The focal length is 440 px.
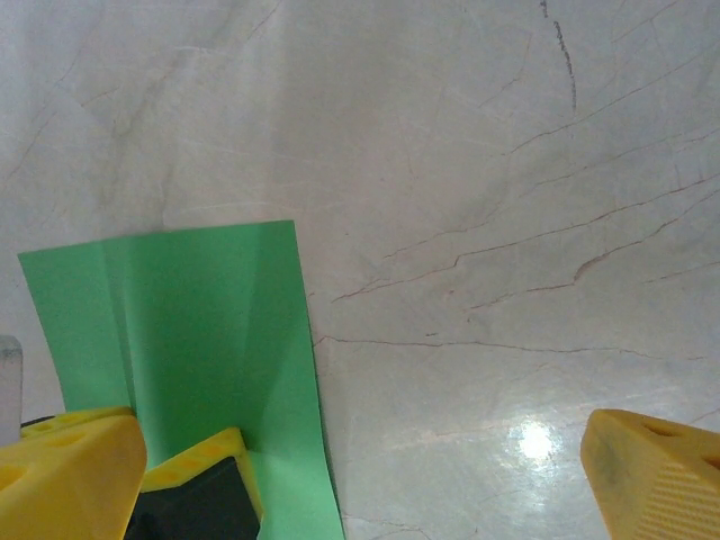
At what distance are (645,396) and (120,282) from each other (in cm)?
22.3

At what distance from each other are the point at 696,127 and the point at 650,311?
0.159ft

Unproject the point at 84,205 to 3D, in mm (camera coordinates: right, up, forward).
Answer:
(-133, 33, 216)

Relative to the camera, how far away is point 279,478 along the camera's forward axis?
20.5 centimetres

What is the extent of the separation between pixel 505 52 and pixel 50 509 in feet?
0.467

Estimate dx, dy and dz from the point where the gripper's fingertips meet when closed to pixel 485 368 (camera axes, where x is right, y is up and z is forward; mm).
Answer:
(42, 3, 54)

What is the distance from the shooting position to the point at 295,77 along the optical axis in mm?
150

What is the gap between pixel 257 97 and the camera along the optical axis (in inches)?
6.25

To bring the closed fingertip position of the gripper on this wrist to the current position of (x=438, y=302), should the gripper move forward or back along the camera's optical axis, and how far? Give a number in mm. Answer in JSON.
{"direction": "forward", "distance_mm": 56}

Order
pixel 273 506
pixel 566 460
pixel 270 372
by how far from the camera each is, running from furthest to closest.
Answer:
pixel 273 506 > pixel 270 372 > pixel 566 460

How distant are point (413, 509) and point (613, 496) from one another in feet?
0.355

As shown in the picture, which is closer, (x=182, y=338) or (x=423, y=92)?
(x=423, y=92)

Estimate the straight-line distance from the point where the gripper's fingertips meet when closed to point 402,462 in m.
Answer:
0.090

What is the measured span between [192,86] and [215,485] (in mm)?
150

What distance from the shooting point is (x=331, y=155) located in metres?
0.152

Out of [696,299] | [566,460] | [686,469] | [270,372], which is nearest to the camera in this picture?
[686,469]

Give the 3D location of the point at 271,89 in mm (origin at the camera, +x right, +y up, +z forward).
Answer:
(-29, 64, 155)

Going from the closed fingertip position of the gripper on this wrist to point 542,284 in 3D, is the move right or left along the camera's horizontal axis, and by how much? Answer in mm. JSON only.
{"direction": "right", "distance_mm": 55}

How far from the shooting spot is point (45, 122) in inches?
8.37

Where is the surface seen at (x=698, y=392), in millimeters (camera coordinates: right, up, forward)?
(95, -34, 122)

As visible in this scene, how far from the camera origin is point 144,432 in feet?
0.799

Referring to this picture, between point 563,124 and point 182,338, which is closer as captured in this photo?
point 563,124

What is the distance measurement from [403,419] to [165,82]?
161 millimetres

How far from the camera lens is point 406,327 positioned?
0.512 feet

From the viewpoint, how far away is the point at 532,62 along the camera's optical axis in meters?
0.119

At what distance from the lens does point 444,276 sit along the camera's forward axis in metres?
0.145
